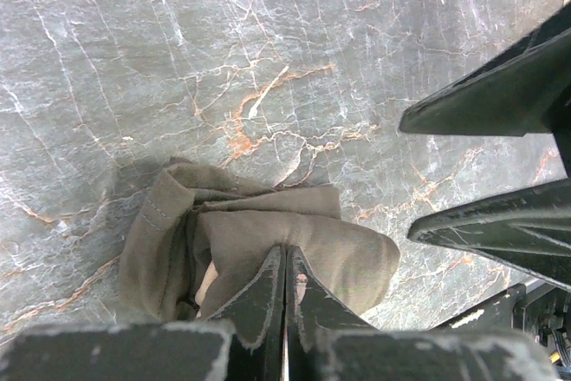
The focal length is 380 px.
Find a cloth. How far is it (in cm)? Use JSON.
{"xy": [215, 219], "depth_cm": 14.1}
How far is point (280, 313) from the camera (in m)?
0.09
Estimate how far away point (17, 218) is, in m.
0.12
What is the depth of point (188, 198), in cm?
13.9
